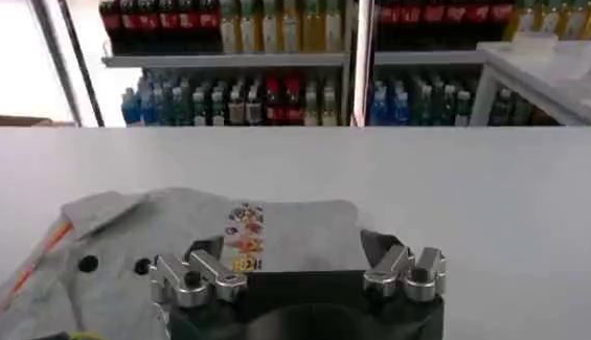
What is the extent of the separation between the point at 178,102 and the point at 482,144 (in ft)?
3.699

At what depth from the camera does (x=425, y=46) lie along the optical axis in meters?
1.188

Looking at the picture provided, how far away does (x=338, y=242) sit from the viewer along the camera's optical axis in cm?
32.4

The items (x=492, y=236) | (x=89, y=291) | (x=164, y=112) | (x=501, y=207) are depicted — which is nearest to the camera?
(x=89, y=291)

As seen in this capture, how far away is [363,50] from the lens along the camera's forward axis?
1084 mm

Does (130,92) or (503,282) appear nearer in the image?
(503,282)

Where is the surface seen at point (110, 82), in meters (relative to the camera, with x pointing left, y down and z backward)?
(1.088, -0.515, -1.989)

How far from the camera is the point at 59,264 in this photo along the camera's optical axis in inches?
11.52

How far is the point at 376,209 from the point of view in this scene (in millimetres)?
365

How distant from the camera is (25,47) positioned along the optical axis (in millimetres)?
1933

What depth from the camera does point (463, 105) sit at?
126.3 centimetres

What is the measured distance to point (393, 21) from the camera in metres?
1.154

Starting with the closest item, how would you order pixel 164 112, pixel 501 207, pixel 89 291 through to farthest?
pixel 89 291, pixel 501 207, pixel 164 112

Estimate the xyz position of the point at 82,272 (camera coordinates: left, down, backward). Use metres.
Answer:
(0.184, 0.088, -0.292)

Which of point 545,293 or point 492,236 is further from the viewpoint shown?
point 492,236

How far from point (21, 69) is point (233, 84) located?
4.969 ft

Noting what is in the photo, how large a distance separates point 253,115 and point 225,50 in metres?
0.256

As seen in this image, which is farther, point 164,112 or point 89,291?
point 164,112

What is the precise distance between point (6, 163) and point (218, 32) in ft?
2.982

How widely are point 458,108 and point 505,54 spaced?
0.385 metres

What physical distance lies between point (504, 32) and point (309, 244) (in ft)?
3.966

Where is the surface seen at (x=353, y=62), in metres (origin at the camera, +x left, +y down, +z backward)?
(-0.199, -0.374, -1.207)

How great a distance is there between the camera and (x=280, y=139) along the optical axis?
1.656 ft
